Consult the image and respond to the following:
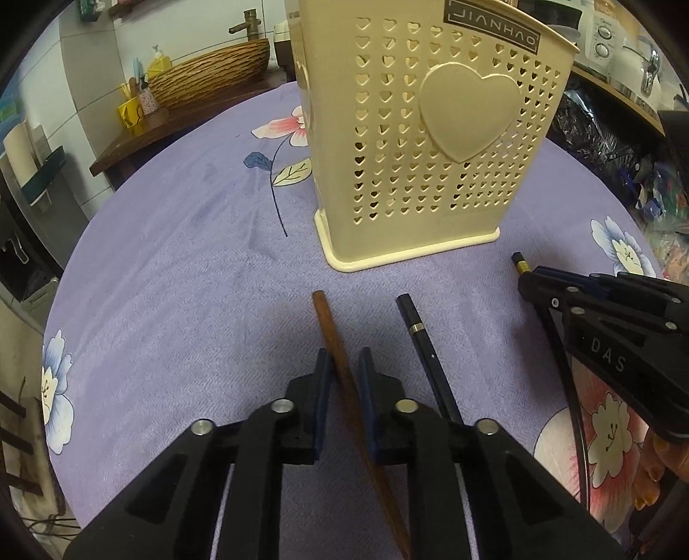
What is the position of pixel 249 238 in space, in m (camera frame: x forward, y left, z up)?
(0.175, 0.068, 0.036)

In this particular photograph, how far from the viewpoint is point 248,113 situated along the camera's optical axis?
12.66 inches

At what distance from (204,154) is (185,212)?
0.119 meters

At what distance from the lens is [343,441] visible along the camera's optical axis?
0.347ft

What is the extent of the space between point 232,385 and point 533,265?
211mm

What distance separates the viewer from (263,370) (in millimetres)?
125

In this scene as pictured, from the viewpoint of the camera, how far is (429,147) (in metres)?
0.099

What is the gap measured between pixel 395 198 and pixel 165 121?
0.708 m

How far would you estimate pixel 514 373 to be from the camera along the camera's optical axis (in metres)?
0.119

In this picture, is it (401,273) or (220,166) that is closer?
(401,273)

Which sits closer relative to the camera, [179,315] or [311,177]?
[179,315]

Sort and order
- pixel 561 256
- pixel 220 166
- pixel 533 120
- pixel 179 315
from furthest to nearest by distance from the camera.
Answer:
pixel 220 166 → pixel 561 256 → pixel 179 315 → pixel 533 120

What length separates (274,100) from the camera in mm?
342

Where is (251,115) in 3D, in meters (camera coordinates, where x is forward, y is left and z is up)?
(0.319, 0.142, 0.264)

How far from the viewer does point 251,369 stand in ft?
0.409

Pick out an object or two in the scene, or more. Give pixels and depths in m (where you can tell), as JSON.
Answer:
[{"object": "purple floral tablecloth", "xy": [194, 259], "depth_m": 0.166}, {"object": "cream utensil holder", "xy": [431, 172], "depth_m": 0.112}, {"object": "woven bowl", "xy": [211, 73]}, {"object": "silver band", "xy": [415, 326]}, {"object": "brown wooden chopstick", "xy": [330, 321], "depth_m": 0.138}]

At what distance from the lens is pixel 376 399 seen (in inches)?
3.16

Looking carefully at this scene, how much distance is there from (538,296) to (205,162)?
13.16 inches
